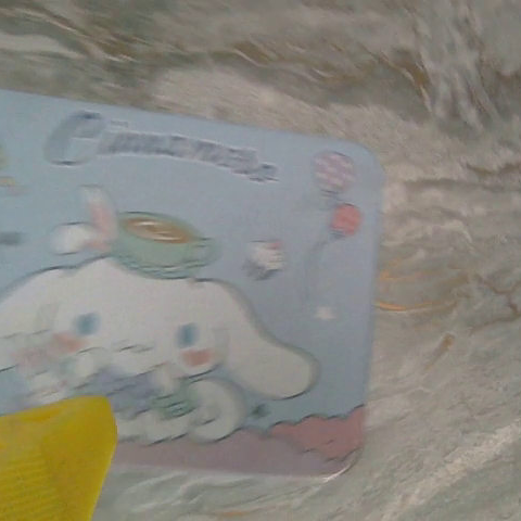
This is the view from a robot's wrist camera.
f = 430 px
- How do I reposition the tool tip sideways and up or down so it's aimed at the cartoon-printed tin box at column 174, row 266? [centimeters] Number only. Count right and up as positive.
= -5.3, +0.3
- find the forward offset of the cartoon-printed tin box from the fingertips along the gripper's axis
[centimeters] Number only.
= 6.9
